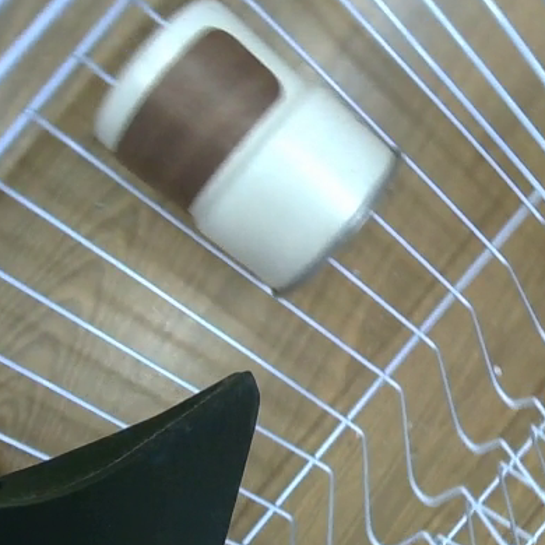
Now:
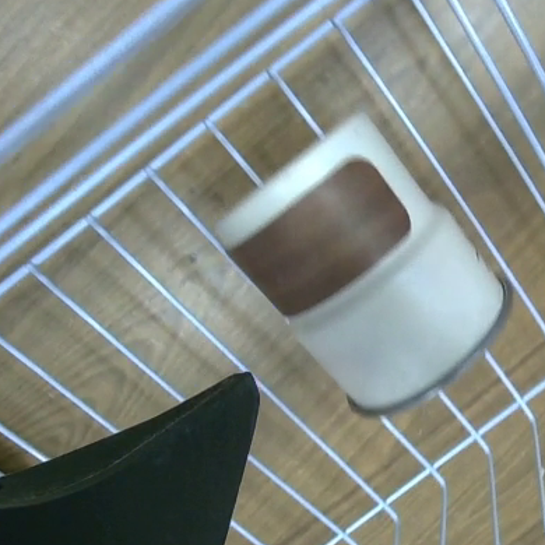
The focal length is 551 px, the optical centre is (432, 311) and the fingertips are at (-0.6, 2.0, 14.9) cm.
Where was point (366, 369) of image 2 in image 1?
[265, 244]
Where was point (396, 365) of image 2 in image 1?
[291, 235]
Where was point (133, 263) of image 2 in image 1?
[39, 213]
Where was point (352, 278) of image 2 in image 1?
[233, 147]
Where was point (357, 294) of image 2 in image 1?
[241, 162]
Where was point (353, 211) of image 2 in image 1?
[219, 79]
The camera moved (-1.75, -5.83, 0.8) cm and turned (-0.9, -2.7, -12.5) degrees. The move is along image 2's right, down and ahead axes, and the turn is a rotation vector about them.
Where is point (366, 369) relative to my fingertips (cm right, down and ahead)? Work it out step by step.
Same point in image 1: (265, 244)
Lens distortion: small
Corrected for the turn = (265, 244) rotated by (0.9, 2.7, 12.5) degrees = (311, 205)
Disparity in y = 205 - 369 = -164 px
Pixels from centre = 205 - 311 = -106 px
Depth = (focal length · move down - pixels from centre · move ahead) / disparity = (551 · (-5.83) - (-106) · 0.8) / (-164) = (-3212.33 - (-84.8)) / (-164) = -3127.53 / (-164) = 19.1 cm
Right of the camera = (x - centre x) · depth / focal length = (366 - 432) · 19.1 / 551 = -2.3 cm
Down from the camera = (y - centre y) · depth / focal length = (369 - 311) · 19.1 / 551 = 2.0 cm
From the fingertips = (right, down, depth) - fingertips = (-2.3, 2.0, 19.1) - (-0.6, 2.0, 14.9) = (-1.7, 0.0, 4.2) cm
Between the fingers? no
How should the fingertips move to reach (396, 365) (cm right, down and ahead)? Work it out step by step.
Same point in image 1: (291, 235)
Lens distortion: small
Corrected for the turn = (291, 235) rotated by (0.9, 2.7, 12.5) degrees = (338, 201)
Disparity in y = 201 - 365 = -164 px
Pixels from centre = 201 - 311 = -110 px
Depth = (focal length · move down - pixels from centre · move ahead) / disparity = (551 · (-5.83) - (-110) · 0.8) / (-164) = (-3212.33 - (-88)) / (-164) = -3124.33 / (-164) = 19.1 cm
Right of the camera = (x - centre x) · depth / focal length = (396 - 432) · 19.1 / 551 = -1.2 cm
Down from the camera = (y - centre y) · depth / focal length = (365 - 311) · 19.1 / 551 = 1.9 cm
From the fingertips = (right, down, depth) - fingertips = (-1.2, 1.9, 19.1) - (-0.6, 2.0, 14.9) = (-0.6, -0.1, 4.2) cm
Between the fingers? no
